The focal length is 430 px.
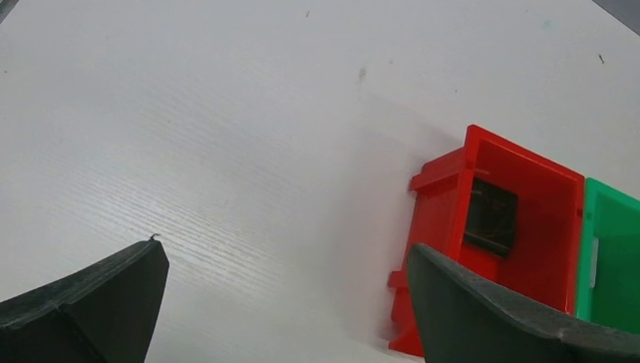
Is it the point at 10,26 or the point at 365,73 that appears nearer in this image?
the point at 10,26

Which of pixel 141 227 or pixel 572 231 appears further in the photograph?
pixel 572 231

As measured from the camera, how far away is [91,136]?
1.021 ft

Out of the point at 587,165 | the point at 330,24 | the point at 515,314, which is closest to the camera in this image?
the point at 515,314

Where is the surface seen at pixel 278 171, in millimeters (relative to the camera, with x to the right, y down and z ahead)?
(-35, -8, 358)

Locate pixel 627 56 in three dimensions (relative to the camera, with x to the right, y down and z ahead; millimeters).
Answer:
(377, -153, 555)

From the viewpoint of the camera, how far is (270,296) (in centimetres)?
33.1

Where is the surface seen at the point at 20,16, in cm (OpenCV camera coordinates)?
(-22.2, -12.2, 31.3)

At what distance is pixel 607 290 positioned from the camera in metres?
0.43

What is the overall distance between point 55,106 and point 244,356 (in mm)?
231

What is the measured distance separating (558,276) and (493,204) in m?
0.08

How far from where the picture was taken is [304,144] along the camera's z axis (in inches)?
14.63

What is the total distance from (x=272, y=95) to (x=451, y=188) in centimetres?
16.6

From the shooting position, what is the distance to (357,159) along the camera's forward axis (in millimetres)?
387

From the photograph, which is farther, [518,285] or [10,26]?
[518,285]

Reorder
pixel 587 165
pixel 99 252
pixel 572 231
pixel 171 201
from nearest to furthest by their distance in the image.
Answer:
pixel 99 252 < pixel 171 201 < pixel 572 231 < pixel 587 165

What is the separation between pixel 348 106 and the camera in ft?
1.30

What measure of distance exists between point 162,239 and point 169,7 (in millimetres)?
192

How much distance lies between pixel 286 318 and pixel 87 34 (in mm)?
268

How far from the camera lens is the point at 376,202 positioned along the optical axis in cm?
38.3

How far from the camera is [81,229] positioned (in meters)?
0.29

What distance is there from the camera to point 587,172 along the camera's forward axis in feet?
1.60

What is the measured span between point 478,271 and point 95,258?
324mm
